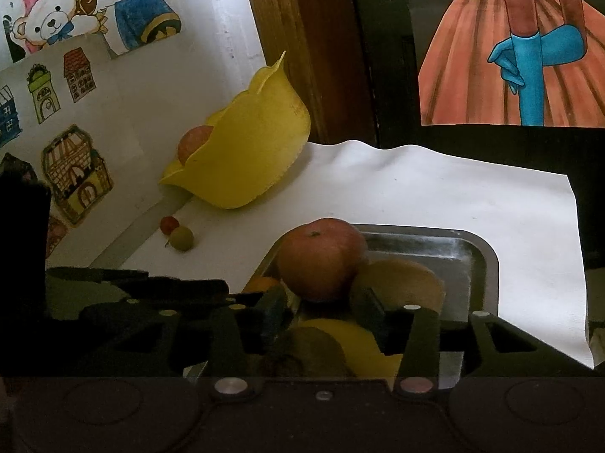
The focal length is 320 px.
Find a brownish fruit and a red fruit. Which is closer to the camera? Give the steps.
Brownish fruit: pixel (319, 258), depth ≈ 22.3 cm
Red fruit: pixel (169, 223), depth ≈ 36.3 cm
Comparison: 22.3 < 36.3
Closer: brownish fruit
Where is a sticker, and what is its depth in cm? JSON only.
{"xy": [75, 170], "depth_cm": 27.7}
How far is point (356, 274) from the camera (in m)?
0.221
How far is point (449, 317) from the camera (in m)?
0.209
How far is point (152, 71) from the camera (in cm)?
34.5
